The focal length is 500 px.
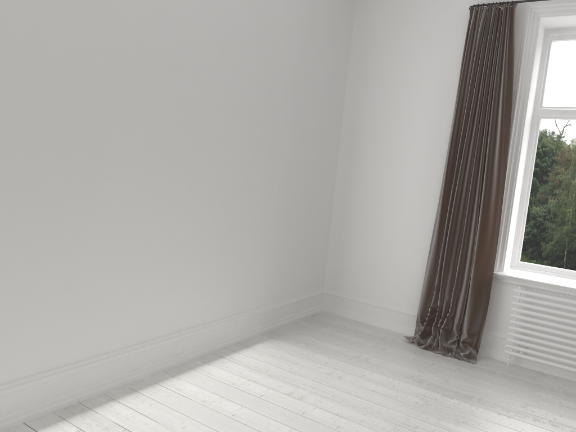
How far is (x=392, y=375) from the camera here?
3.36m

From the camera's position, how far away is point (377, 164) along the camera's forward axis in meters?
4.41

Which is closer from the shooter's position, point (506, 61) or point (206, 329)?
point (206, 329)

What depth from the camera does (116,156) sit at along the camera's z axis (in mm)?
2603

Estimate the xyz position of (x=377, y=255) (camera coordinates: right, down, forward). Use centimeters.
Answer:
(80, 35, 444)

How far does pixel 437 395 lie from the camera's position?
312 cm

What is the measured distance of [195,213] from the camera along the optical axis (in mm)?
3153

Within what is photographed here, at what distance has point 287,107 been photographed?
3.83m

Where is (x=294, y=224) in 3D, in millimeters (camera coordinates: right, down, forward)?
(54, 73, 4151)

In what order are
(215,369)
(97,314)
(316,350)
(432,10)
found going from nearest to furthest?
1. (97,314)
2. (215,369)
3. (316,350)
4. (432,10)

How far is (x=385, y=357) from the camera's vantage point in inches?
145

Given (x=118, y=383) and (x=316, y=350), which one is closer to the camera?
(x=118, y=383)

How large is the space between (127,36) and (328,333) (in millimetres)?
2691

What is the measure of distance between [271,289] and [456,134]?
75.1 inches

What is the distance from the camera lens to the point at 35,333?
2.36 meters

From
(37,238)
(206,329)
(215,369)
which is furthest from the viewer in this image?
(206,329)

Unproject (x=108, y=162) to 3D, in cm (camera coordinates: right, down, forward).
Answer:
(-93, -28, 257)

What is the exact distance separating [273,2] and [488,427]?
3.04m

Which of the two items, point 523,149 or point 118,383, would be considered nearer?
point 118,383

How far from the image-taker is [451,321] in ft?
13.0

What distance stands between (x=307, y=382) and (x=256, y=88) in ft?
6.54

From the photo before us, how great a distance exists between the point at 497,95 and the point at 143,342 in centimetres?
305

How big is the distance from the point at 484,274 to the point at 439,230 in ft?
1.57
